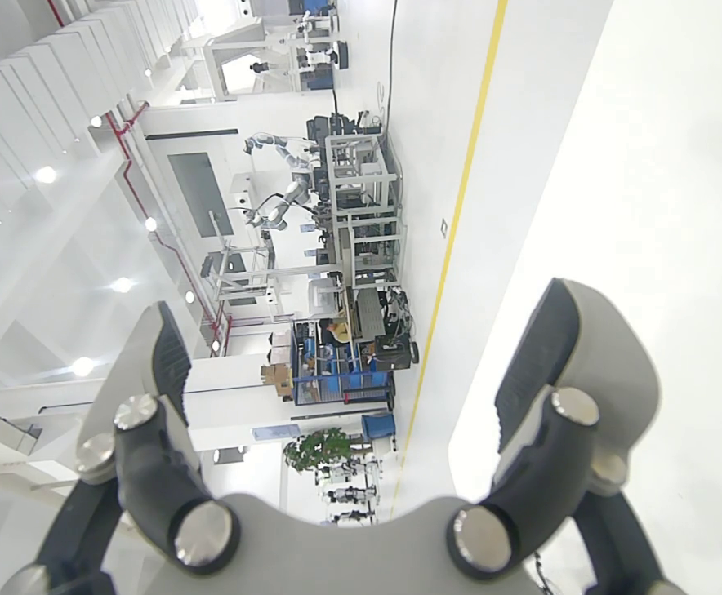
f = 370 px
I want to know how far the point at (202, 130) is from the camera. Report lengths in m. 5.80 m
Report the depth value at the point at (177, 98). Report lengths in m. 5.80 m
How far away from the viewer does the point at (572, 45) sit (m)? 1.31 m
The point at (177, 98) to the point at (229, 432), how far (m)? 5.60 m
Please tell me the depth of the point at (350, 435) as seen from the camera. Report lengths in m. 6.27 m
depth from camera for the point at (16, 28)
Report lengths in m. 3.41 m
What's the distance to the point at (229, 432) from the camera position (m)? 5.86 m
Let me check the distance from the point at (572, 45) to the point at (336, 402). Report lengths in m. 5.48 m
